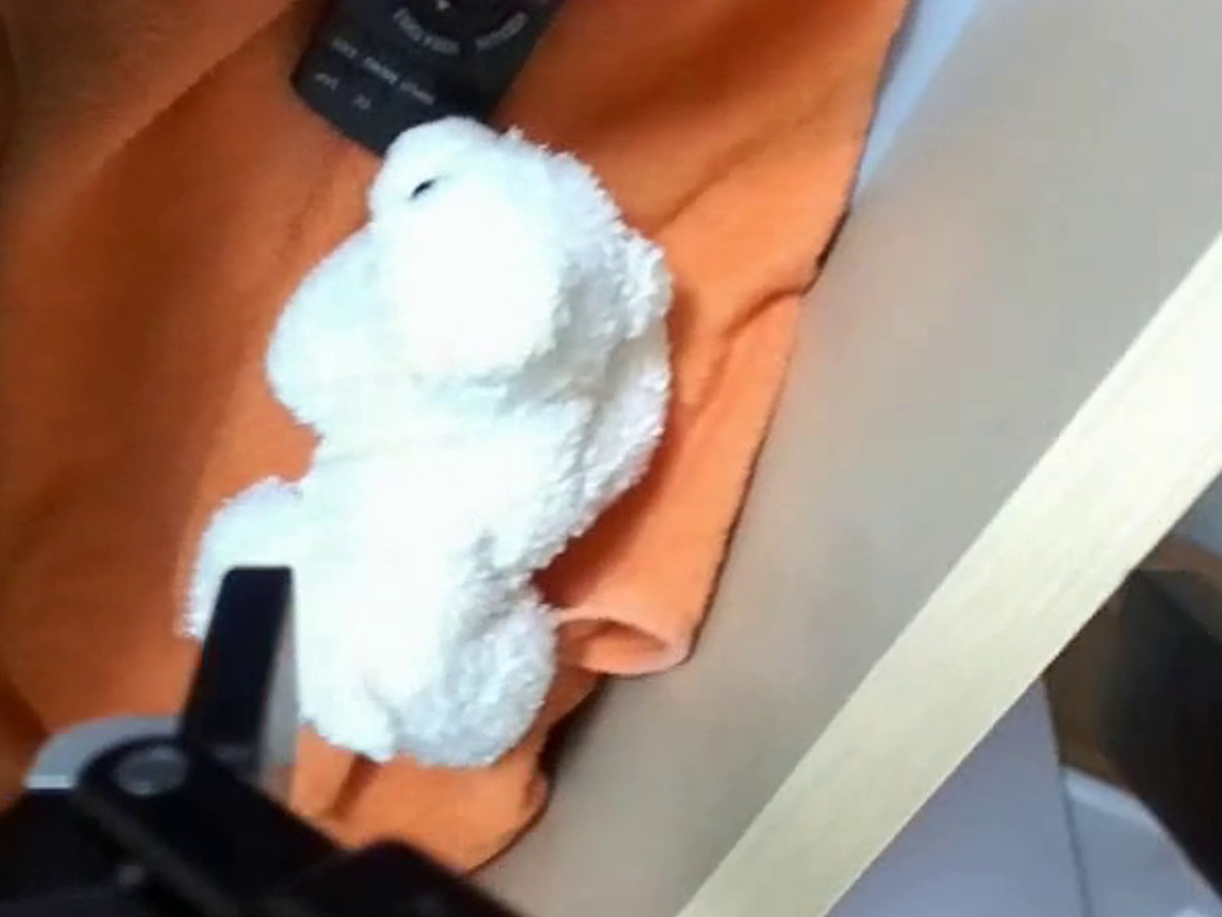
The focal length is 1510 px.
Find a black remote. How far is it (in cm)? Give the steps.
Location: (423, 44)
Edges: (331, 7), (505, 93)
Apparent size = √((505 - 331)² + (93 - 7)²) = 194 px
True size ≈ 4.7 cm
Distance = focal length × true size / apparent size = 1510 × 4.7 / 194 = 36.6 cm
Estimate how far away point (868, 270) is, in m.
0.385
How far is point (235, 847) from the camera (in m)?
0.105
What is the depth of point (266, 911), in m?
0.091
